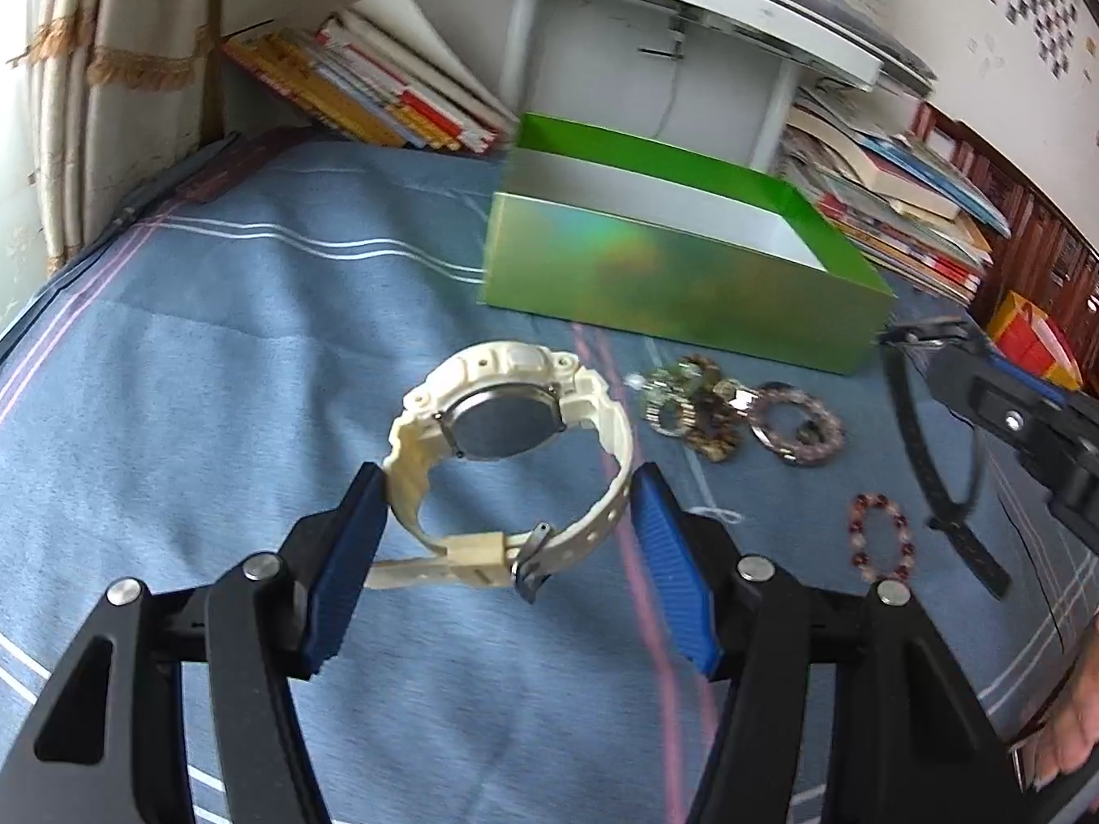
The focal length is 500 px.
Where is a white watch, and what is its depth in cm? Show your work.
Location: (495, 401)
Edge pixels: (490, 586), (525, 344)
Apparent size = √((525 − 490)² + (586 − 344)²) = 245 px
Actual size ≈ 6.2 cm
Distance from the camera = focal length × actual size ÷ apparent size = 500 × 6.2 ÷ 245 = 12.7 cm
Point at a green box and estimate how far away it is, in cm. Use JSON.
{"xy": [608, 229], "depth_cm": 25.6}
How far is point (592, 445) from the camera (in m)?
0.227
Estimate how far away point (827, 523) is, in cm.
20.3
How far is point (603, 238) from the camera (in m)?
0.260
